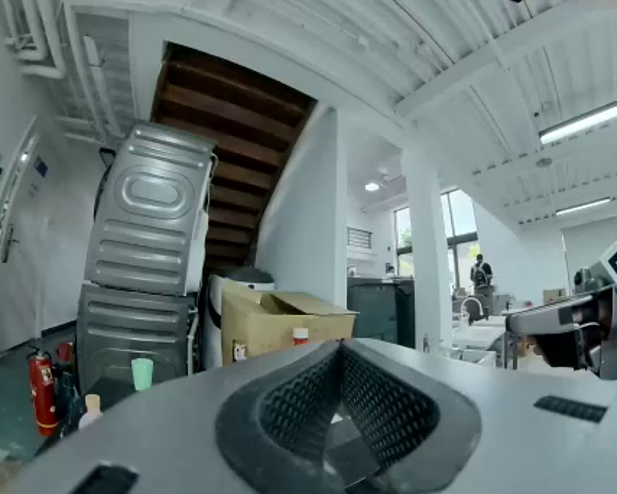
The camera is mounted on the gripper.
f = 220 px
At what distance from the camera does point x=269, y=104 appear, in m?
around 1.621 meters
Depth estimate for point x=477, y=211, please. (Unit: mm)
around 5403 millimeters
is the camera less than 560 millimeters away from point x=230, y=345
no
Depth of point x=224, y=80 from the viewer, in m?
around 1.356 meters
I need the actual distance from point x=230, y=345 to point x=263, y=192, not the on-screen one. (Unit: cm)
around 174.7 centimeters
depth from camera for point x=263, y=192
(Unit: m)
around 2.330 meters
